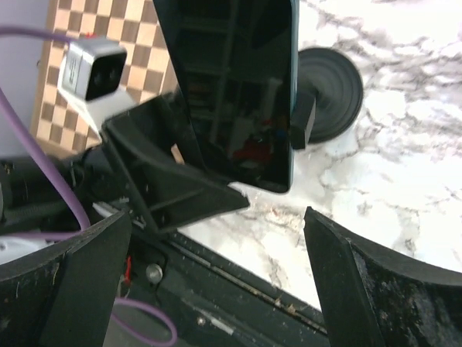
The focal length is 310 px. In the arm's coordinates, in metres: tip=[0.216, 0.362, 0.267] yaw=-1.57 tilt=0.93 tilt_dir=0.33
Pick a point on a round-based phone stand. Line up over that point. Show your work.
Round-based phone stand: at (327, 73)
Going straight down, the gripper lands at: (305, 192)
Error right in the image ≈ 0.031 m
Error up in the image ≈ 0.139 m
Image right, in the arm's axes = (cos(yaw), sin(yaw)) = (cos(-1.57), sin(-1.57)) = (0.001, -1.000)
Image up, in the arm's axes = (-sin(yaw), cos(yaw)) = (1.000, 0.001)
Move = error right × image right + error up × image up = 0.031 × (0.001, -1.000) + 0.139 × (1.000, 0.001) = (0.139, -0.031) m
New position = tip + move = (0.216, 0.362) + (0.139, -0.031) = (0.355, 0.331) m
Length of the move = √(0.139² + (-0.031)²) = 0.142 m
Lined up before moving (within 0.02 m)? 0.142 ≥ 0.02, so no
